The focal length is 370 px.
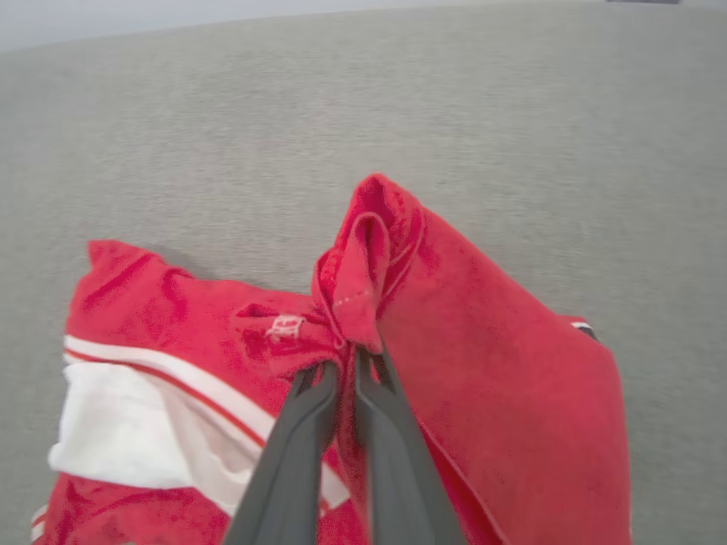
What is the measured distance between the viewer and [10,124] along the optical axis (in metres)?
0.30

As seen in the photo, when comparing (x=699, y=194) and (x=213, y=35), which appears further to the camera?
(x=213, y=35)

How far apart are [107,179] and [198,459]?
0.21m

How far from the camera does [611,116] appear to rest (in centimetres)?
24.6

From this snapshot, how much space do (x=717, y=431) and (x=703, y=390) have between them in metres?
0.02

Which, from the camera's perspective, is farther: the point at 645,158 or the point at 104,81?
the point at 104,81

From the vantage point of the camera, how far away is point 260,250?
21.9 centimetres

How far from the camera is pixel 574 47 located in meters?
0.28

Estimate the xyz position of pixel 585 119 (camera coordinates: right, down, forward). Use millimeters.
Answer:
(141, -98, 246)

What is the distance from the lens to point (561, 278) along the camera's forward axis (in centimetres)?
20.0

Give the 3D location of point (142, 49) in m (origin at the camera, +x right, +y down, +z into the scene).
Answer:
(-0.208, -0.211, 0.333)

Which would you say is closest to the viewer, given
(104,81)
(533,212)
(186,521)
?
(186,521)

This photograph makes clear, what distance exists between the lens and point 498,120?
24.8 cm

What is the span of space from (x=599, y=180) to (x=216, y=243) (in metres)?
0.23

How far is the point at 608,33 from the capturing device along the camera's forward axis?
28.6 cm

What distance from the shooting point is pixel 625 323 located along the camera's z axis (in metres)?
0.19

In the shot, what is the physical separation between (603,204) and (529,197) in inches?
1.56

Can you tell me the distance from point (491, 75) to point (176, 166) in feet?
0.76

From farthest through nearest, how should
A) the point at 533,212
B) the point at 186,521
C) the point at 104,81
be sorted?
the point at 104,81
the point at 533,212
the point at 186,521

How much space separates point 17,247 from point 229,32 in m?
0.25

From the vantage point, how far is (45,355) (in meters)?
0.21

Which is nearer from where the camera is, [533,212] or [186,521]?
[186,521]

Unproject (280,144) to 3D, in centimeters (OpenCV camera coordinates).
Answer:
(-5.7, -8.7, 25.1)
